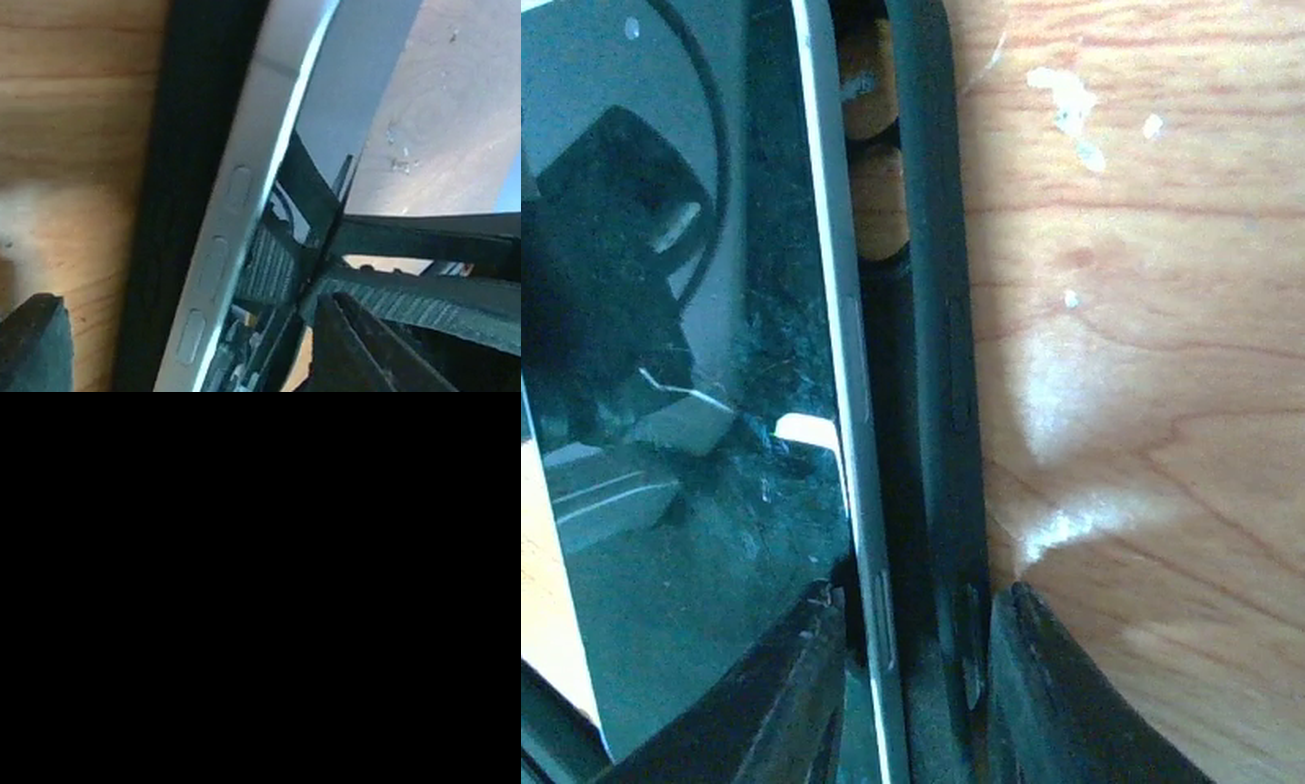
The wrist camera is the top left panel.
What is the vertical displacement of the case at (196, 119) from the gripper axis in the gripper's own frame? up: 1.2 in
Along the gripper's pointing direction, how far is the fingertip plane from the case at (196, 119)? approx. 0.5 in
